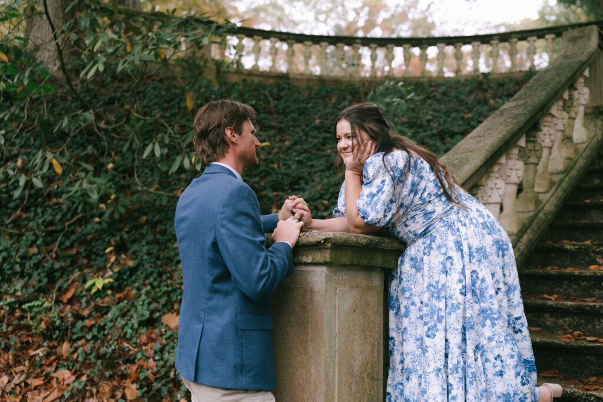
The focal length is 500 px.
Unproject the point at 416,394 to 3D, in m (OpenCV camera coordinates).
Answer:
(0.49, 0.82, 2.12)

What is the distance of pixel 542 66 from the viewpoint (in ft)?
35.1

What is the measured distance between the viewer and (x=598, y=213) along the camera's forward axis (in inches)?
172

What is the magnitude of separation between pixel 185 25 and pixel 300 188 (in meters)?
2.38

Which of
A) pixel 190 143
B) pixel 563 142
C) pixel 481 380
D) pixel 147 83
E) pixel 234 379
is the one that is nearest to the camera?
pixel 234 379

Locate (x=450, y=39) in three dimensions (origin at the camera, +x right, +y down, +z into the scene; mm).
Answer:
(3391, -3680, 11328)

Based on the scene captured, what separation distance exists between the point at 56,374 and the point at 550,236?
433 cm

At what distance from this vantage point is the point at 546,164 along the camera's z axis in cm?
449

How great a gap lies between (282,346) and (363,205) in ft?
2.28

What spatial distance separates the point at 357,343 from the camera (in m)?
2.02

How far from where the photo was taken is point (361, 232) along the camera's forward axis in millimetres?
2193

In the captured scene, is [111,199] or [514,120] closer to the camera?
[514,120]

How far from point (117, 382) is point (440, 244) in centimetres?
305

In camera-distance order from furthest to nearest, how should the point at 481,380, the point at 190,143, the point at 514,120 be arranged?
the point at 190,143, the point at 514,120, the point at 481,380

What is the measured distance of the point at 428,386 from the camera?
2.08 m

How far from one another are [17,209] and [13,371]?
2.24 m

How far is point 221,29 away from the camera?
189 inches

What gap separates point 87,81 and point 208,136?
670cm

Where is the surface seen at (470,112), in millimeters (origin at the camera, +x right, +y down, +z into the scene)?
(2870, -1498, 8422)

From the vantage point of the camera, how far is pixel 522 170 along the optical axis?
3900 millimetres

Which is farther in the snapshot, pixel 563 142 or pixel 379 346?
pixel 563 142

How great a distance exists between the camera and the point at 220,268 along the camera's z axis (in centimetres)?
187

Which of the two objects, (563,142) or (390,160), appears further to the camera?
(563,142)
